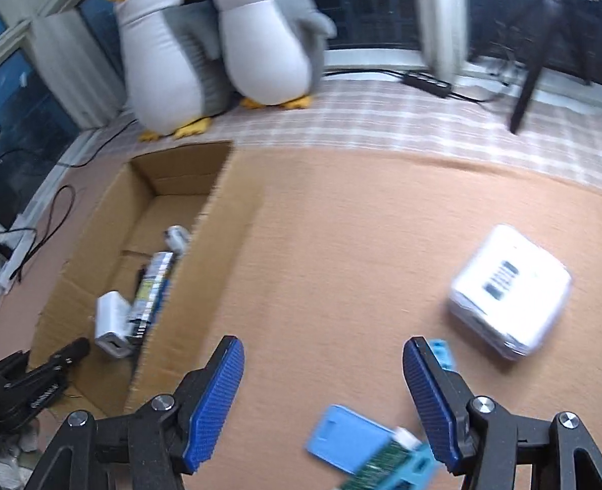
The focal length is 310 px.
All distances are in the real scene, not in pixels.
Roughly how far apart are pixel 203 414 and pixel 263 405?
5.26 inches

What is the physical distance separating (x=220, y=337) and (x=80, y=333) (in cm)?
18.1

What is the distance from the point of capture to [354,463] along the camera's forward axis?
0.496ft

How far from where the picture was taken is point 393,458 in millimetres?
135

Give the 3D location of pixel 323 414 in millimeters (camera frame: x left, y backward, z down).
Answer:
(-13, -177, 107)

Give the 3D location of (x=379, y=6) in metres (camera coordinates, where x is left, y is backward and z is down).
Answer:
(-0.096, -0.316, -0.319)

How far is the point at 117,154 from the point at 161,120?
0.494ft

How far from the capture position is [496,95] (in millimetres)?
290

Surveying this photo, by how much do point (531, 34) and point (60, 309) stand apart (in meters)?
0.552

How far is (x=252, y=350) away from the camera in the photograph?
0.215 m

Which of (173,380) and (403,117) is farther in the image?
(403,117)

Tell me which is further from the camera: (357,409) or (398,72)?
(398,72)

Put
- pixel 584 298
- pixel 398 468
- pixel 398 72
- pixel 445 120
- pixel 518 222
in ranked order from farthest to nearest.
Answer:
pixel 398 72 → pixel 445 120 → pixel 518 222 → pixel 584 298 → pixel 398 468

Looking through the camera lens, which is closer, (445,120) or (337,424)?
(337,424)

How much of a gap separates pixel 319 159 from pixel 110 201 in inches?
9.11

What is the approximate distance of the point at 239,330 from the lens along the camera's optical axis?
227mm

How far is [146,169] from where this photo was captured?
0.319 meters

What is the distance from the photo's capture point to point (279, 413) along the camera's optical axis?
185 mm

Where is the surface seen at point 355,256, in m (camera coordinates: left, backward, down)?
(-0.041, -0.232, 0.008)

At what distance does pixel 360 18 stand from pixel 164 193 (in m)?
0.347

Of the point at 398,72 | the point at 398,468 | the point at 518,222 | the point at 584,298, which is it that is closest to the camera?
the point at 398,468

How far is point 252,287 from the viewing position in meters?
0.243

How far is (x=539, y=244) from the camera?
0.188 metres
